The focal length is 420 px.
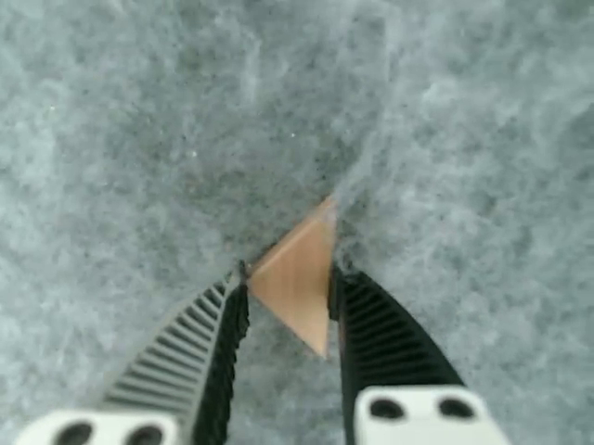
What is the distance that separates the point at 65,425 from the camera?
0.067 meters

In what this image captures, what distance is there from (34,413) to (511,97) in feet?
0.547

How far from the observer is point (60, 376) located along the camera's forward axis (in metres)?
0.129

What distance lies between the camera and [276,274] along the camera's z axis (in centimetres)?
11.3

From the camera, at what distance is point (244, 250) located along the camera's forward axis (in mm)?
122

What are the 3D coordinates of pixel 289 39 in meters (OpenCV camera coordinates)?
(0.000, -0.045, 0.107)

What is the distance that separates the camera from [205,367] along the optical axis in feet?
0.277

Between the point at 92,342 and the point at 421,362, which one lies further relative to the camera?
the point at 92,342

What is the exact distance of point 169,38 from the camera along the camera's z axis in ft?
0.353

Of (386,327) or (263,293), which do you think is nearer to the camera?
(386,327)

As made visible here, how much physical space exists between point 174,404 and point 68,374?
7.2cm

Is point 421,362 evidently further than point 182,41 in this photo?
No

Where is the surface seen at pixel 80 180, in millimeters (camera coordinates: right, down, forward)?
(-57, -10, 116)

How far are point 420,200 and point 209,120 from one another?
0.204ft

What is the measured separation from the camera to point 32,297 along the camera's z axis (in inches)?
4.85

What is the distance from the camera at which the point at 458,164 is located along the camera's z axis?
116mm

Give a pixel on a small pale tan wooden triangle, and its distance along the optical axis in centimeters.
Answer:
(299, 263), 11.2 centimeters

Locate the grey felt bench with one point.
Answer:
[139,121]
